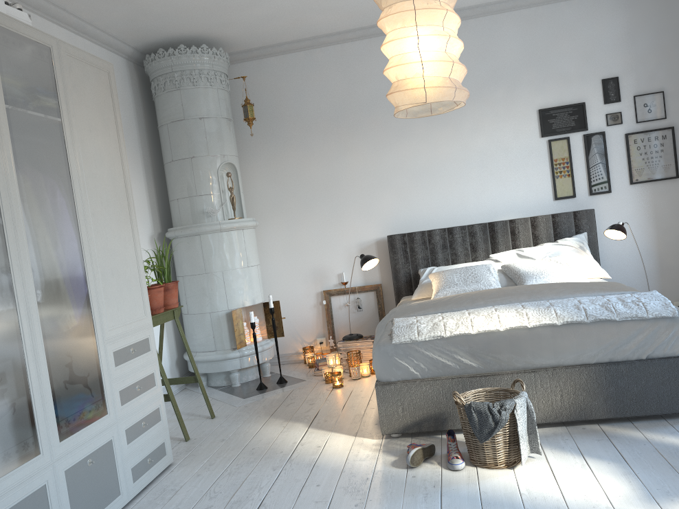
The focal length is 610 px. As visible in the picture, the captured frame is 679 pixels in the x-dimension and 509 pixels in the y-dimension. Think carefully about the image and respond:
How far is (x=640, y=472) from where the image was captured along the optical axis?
2491 millimetres

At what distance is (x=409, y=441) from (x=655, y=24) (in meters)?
3.94

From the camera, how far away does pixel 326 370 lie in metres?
4.71

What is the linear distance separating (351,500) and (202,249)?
2.75m

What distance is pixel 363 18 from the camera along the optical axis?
4982mm

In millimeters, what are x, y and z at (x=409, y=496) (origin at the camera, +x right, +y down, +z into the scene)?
(293, 1020, 2548)

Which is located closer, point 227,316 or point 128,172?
point 128,172

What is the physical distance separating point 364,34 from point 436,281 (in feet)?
7.37

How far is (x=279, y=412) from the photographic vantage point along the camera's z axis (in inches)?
159

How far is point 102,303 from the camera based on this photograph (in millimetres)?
2837

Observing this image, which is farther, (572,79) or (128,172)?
(572,79)

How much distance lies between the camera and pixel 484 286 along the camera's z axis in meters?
4.38

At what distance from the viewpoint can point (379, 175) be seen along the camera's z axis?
5.34 meters

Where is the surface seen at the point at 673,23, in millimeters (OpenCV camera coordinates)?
(2646, -1836, 4886)

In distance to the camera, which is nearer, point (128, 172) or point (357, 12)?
point (128, 172)

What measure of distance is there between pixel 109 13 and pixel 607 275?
4043mm

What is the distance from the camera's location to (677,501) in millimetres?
2232

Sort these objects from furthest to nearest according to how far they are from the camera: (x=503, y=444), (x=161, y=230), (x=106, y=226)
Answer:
(x=161, y=230) > (x=106, y=226) > (x=503, y=444)

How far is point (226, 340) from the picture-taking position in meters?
4.87

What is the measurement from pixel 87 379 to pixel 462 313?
2.06m

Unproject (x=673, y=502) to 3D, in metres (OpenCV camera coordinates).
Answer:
(1.22, 0.91, 2.23)

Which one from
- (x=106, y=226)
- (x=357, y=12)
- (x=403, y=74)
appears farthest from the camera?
(x=357, y=12)

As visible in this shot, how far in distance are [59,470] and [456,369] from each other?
6.21ft
